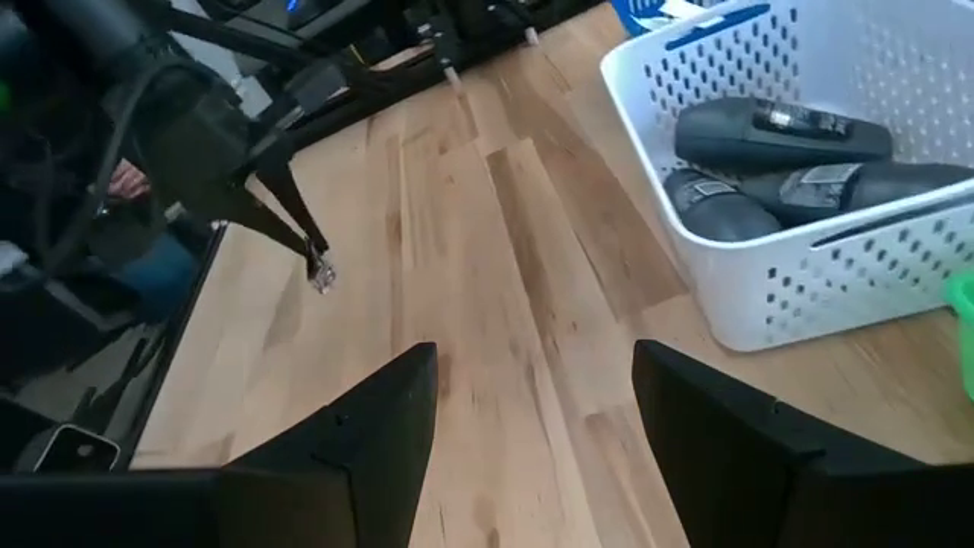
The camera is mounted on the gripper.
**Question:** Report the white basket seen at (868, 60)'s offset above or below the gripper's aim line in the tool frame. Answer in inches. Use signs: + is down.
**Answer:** -2.8

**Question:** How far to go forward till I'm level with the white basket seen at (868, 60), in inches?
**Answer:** 8.1

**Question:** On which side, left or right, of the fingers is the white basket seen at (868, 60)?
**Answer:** right

